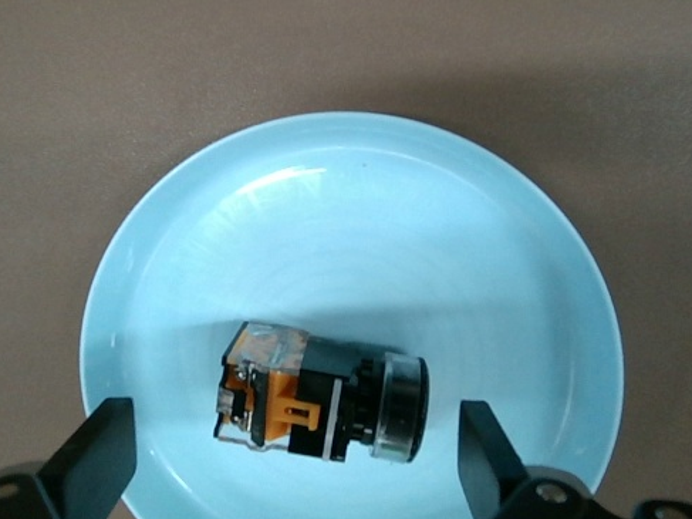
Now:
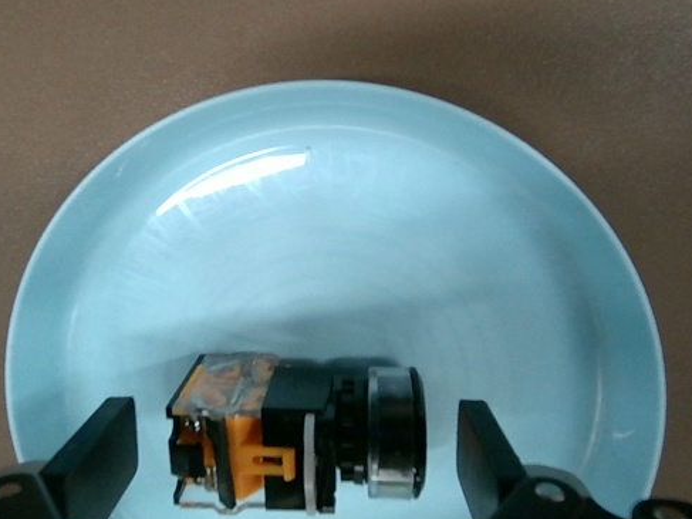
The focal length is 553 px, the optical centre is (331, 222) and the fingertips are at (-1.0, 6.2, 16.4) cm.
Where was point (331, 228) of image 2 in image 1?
[371, 233]
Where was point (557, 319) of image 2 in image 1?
[543, 336]
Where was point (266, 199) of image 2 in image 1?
[322, 202]
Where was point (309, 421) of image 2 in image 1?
[338, 384]
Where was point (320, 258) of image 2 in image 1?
[357, 256]
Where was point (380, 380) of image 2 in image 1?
[394, 363]
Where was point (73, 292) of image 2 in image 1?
[147, 254]
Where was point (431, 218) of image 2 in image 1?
[453, 237]
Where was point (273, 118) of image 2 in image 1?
[337, 138]
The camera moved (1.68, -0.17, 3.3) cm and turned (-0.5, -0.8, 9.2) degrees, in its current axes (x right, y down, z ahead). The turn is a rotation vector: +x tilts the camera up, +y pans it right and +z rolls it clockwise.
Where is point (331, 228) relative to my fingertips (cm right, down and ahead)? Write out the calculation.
In image 1: (371, 233)
Lens distortion: small
Without the rotation = (371, 233) rotated by (0.5, 0.8, -9.2) degrees = (380, 221)
Disparity in x = 380 - 331 = 49 px
Pixels from centre = 380 - 331 = 49 px
Depth = (focal length · move right - pixels from centre · move ahead) / disparity = (553 · 1.68 - 49 · 3.3) / 49 = (929.04 - 161.7) / 49 = 767.34 / 49 = 15.7 cm
Right of the camera = (x - centre x) · depth / focal length = (331 - 331) · 15.7 / 553 = 0.0 cm
Down from the camera = (y - centre y) · depth / focal length = (228 - 222) · 15.7 / 553 = 0.2 cm
Offset = (right, down, depth) - fingertips = (0.0, 0.2, 15.7) - (-1.0, 6.2, 16.4) = (1.0, -6.0, -0.7) cm
Between the fingers? no
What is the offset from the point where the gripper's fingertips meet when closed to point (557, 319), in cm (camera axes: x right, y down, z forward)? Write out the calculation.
In image 1: (543, 336)
Lens distortion: small
Without the rotation = (543, 336) rotated by (0.5, 0.8, -9.2) degrees = (567, 296)
Disparity in y = 296 - 319 = -23 px
Pixels from centre = 296 - 222 = 74 px
Depth = (focal length · move down - pixels from centre · move ahead) / disparity = (553 · (-0.17) - 74 · 3.3) / (-23) = (-94.01 - 244.2) / (-23) = -338.21 / (-23) = 14.7 cm
Right of the camera = (x - centre x) · depth / focal length = (557 - 331) · 14.7 / 553 = 6.0 cm
Down from the camera = (y - centre y) · depth / focal length = (319 - 222) · 14.7 / 553 = 2.6 cm
Offset = (right, down, depth) - fingertips = (6.0, 2.6, 14.7) - (-1.0, 6.2, 16.4) = (7.0, -3.6, -1.7) cm
Between the fingers? no
